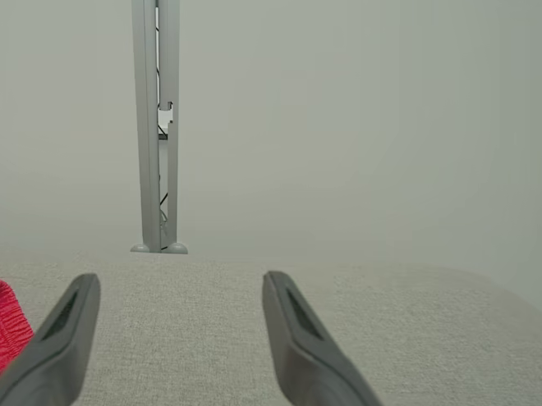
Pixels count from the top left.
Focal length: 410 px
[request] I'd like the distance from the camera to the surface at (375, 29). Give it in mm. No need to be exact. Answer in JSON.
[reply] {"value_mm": 695}
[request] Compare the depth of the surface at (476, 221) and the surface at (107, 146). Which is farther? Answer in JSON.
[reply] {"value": "surface at (476, 221)"}
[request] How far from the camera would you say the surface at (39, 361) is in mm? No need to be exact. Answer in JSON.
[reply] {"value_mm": 66}
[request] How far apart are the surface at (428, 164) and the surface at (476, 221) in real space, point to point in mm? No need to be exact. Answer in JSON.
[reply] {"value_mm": 150}
